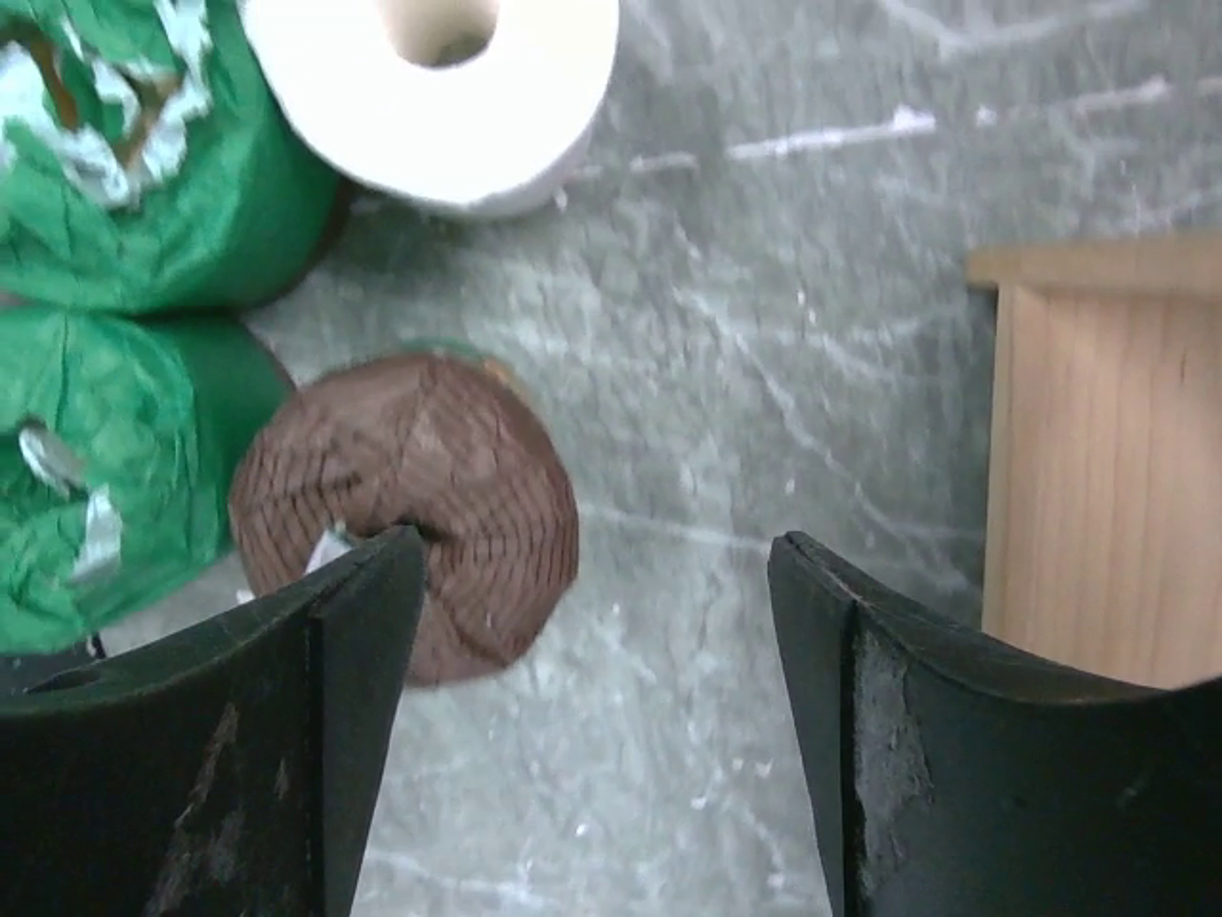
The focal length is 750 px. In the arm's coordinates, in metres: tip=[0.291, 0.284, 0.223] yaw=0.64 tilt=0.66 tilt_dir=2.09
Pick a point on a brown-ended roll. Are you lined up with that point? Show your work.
Brown-ended roll: pixel (422, 440)
Where the gripper would land if it went straight down: (577, 388)
Error right in the picture ≈ -0.051 m
Error up in the picture ≈ 0.002 m
Picture right, in the arm's axes = (cos(yaw), sin(yaw)) = (cos(0.64), sin(0.64)) = (0.802, 0.597)
Picture up, in the arm's axes = (-sin(yaw), cos(yaw)) = (-0.597, 0.802)
Move = error right × picture right + error up × picture up = -0.051 × (0.802, 0.597) + 0.002 × (-0.597, 0.802) = (-0.042, -0.029) m
Goal = tip + move = (0.291, 0.284) + (-0.042, -0.029) = (0.249, 0.255) m
Distance to move = √((-0.042)² + (-0.029)²) = 0.051 m
Lined up (within 0.02 m)? 0.051 ≥ 0.02, so no
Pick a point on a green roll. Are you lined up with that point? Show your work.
Green roll: pixel (128, 421)
Where the gripper would land if it went straight down: (577, 388)
Error right in the picture ≈ -0.135 m
Error up in the picture ≈ 0.010 m (as if seen from straight overhead; perspective puts the point's pixel below the landing spot)
Picture right, in the arm's axes = (cos(yaw), sin(yaw)) = (cos(0.64), sin(0.64)) = (0.802, 0.597)
Picture up, in the arm's axes = (-sin(yaw), cos(yaw)) = (-0.597, 0.802)
Move = error right × picture right + error up × picture up = -0.135 × (0.802, 0.597) + 0.010 × (-0.597, 0.802) = (-0.114, -0.073) m
Goal = tip + move = (0.291, 0.284) + (-0.114, -0.073) = (0.177, 0.211) m
Distance to move = √((-0.114)² + (-0.073)²) = 0.135 m
Lined up (within 0.02 m)? 0.135 ≥ 0.02, so no
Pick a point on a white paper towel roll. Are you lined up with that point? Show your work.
White paper towel roll: pixel (482, 134)
Where the gripper would land if it went straight down: (577, 388)
Error right in the picture ≈ -0.031 m
Error up in the picture ≈ 0.091 m
Picture right, in the arm's axes = (cos(yaw), sin(yaw)) = (cos(0.64), sin(0.64)) = (0.802, 0.597)
Picture up, in the arm's axes = (-sin(yaw), cos(yaw)) = (-0.597, 0.802)
Move = error right × picture right + error up × picture up = -0.031 × (0.802, 0.597) + 0.091 × (-0.597, 0.802) = (-0.079, 0.054) m
Goal = tip + move = (0.291, 0.284) + (-0.079, 0.054) = (0.212, 0.338) m
Distance to move = √((-0.079)² + 0.054²) = 0.096 m
Lined up (within 0.02 m)? 0.096 ≥ 0.02, so no
